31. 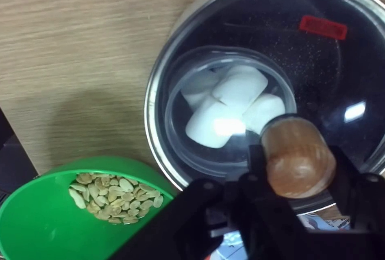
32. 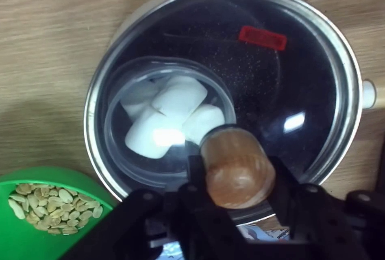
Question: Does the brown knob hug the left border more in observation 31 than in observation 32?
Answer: No.

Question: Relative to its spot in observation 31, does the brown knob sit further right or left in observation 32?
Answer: Left.

